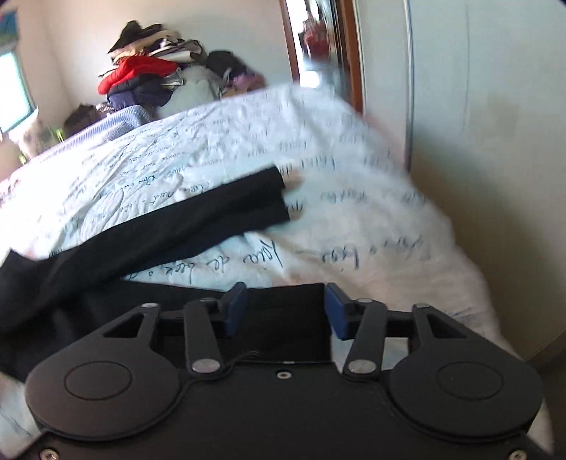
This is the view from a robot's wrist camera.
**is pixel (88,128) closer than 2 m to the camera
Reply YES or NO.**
YES.

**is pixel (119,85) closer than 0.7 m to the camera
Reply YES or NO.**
NO.

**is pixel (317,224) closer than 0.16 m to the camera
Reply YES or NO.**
NO.

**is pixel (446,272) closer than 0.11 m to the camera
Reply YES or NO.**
NO.

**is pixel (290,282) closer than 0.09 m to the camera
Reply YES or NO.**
NO.

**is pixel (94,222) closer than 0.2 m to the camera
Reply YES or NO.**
NO.

